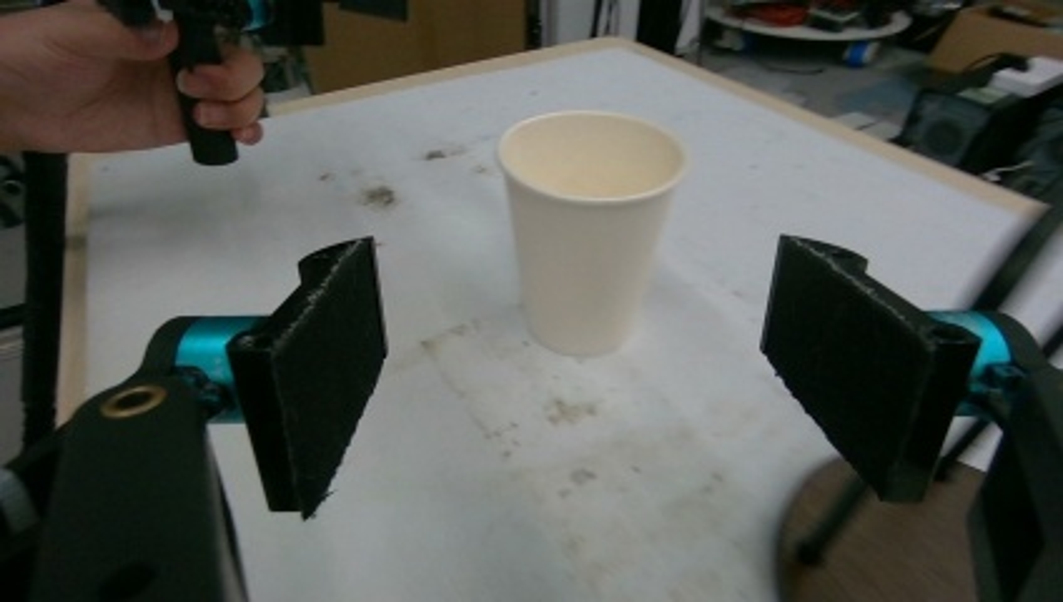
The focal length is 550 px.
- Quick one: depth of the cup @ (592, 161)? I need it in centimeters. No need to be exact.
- 24 cm
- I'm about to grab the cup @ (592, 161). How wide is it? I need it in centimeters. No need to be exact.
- 6 cm
